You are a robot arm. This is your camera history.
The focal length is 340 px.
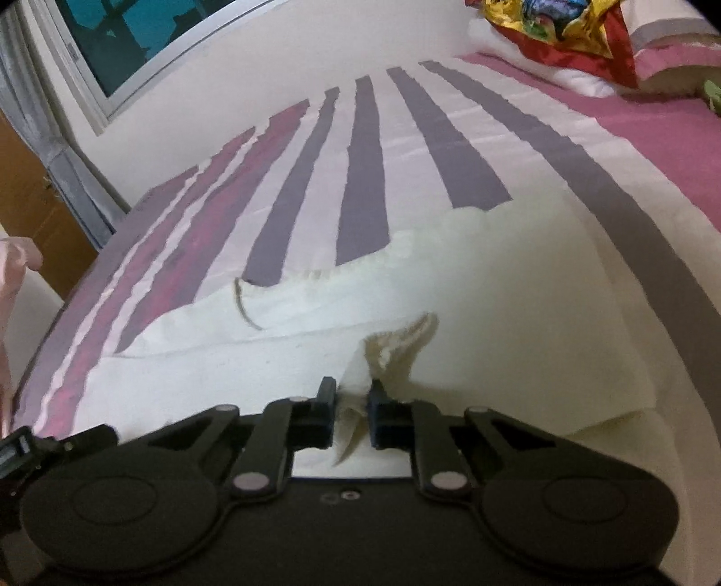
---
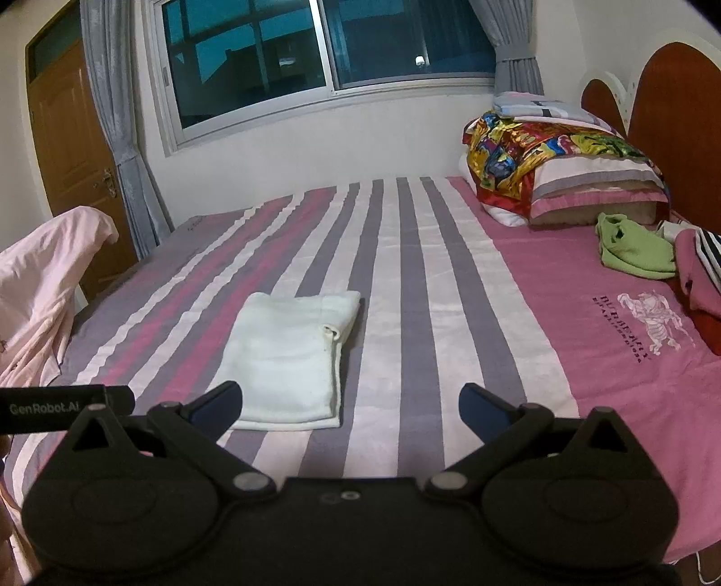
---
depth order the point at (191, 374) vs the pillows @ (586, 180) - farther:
The pillows @ (586, 180).
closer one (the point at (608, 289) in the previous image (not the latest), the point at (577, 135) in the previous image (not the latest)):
The point at (608, 289) in the previous image (not the latest).
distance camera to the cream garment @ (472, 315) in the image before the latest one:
18.1 cm.
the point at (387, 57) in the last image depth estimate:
120.0 cm.
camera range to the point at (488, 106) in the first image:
39.5 cm.
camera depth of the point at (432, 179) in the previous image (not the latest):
29.5 cm.
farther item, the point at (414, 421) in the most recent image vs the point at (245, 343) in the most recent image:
The point at (245, 343) in the most recent image.
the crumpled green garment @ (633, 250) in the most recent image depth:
50.2 cm.
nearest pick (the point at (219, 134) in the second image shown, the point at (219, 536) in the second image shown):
The point at (219, 536) in the second image shown.
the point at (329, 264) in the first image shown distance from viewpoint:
27.0 cm.
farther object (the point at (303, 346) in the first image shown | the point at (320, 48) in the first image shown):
The point at (320, 48) in the first image shown.
